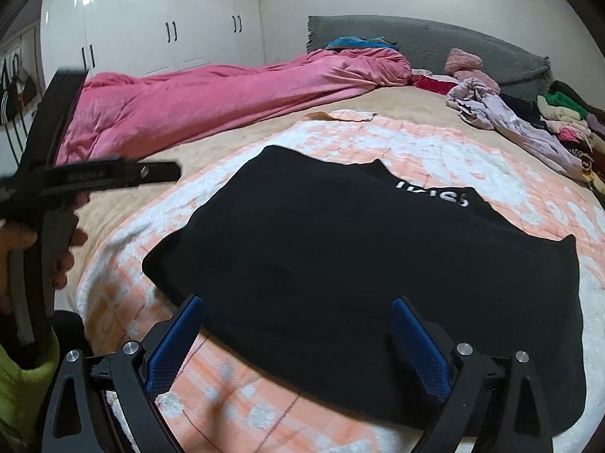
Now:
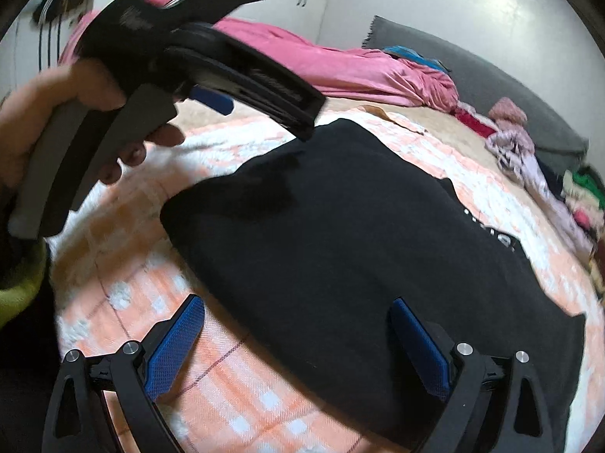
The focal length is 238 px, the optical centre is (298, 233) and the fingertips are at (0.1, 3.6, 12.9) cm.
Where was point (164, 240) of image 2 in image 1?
[152, 285]
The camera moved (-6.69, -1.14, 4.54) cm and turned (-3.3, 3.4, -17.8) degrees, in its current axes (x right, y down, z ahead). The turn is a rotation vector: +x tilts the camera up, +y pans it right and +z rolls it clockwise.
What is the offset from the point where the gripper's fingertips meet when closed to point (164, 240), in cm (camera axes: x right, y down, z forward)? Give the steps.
Same point in image 1: (152, 285)
Lens distortion: too large to triangulate
Depth ~ 13.8 cm
Right of the camera ~ -8.7 cm
Down from the camera ~ 0.5 cm
Offset = (right, down, depth) - fingertips = (-8.7, 0.5, 13.8) - (0.1, 3.6, 12.9) = (-8.8, -3.1, 0.9) cm
Between the fingers? no
